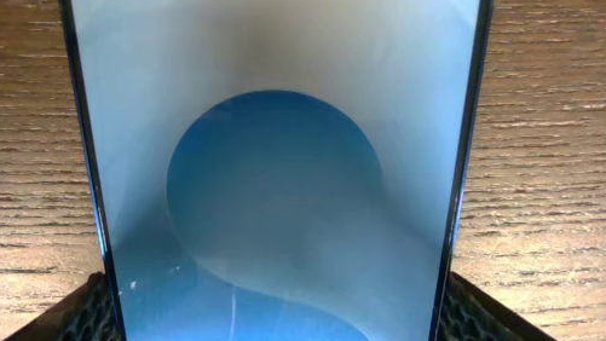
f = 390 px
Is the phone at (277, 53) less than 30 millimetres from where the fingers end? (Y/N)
N.

